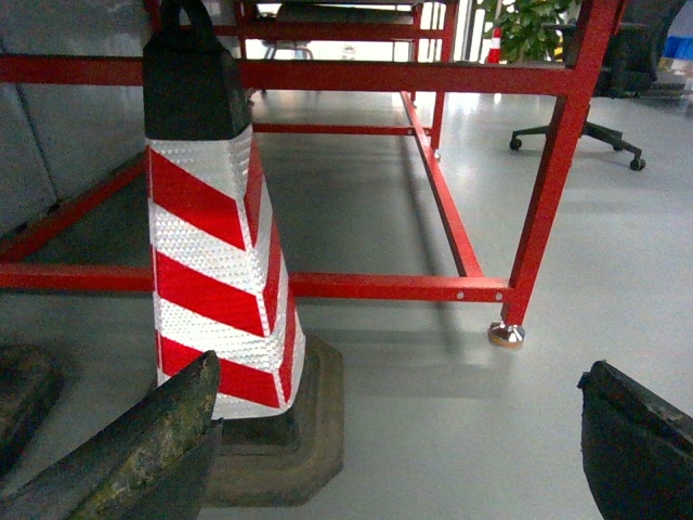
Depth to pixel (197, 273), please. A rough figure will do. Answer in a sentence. The distance between the lens and pixel (197, 273) is 556 mm.
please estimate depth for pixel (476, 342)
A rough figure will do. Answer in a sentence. The z-distance from the camera to pixel (476, 342) is 959 mm.
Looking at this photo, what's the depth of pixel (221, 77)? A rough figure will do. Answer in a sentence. The depth at pixel (221, 77) is 470 mm.
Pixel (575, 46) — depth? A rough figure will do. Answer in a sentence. The picture puts pixel (575, 46) at a depth of 646 mm.
